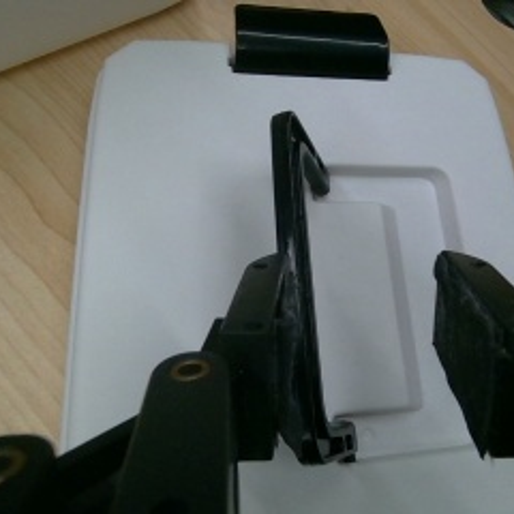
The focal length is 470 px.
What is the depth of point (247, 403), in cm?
7.6
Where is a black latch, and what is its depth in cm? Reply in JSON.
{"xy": [296, 41], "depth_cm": 19.6}
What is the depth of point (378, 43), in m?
0.205
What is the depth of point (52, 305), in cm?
17.6
